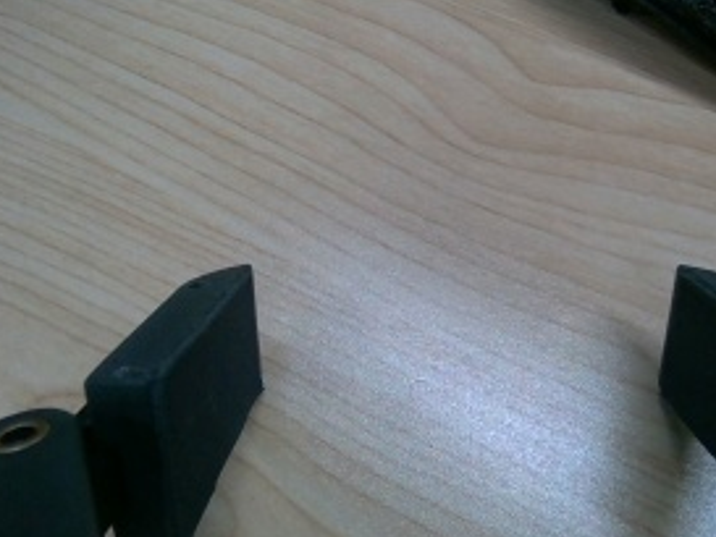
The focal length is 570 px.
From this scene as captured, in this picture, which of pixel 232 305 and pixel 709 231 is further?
pixel 709 231

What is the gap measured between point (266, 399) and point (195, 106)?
0.077 m

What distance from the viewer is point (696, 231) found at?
4.56 inches

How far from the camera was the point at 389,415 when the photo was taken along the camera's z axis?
10.3cm

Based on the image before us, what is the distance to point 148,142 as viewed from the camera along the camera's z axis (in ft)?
0.454

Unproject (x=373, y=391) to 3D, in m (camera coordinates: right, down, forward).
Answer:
(0.003, 0.023, 0.105)

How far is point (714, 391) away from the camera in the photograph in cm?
7.4

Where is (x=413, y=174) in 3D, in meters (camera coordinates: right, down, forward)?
(0.013, -0.021, 0.128)

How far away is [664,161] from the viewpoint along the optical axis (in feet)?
0.411

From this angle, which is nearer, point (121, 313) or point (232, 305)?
point (232, 305)

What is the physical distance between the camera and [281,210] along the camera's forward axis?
0.126 m

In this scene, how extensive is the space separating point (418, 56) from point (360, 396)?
0.295 feet

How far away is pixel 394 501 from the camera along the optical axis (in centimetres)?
9.6

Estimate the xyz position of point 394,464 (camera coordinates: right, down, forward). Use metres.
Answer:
(0.007, 0.034, 0.099)

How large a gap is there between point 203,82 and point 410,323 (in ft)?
0.274

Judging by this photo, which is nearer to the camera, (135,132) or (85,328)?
(85,328)

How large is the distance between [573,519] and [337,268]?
64mm

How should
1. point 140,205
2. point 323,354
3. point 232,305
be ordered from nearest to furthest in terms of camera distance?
1. point 232,305
2. point 323,354
3. point 140,205

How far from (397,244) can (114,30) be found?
0.102 meters

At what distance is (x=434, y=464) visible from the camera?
98 millimetres

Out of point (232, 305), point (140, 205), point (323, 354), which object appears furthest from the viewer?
point (140, 205)

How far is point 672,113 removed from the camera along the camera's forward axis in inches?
5.19

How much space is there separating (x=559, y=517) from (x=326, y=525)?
39 millimetres
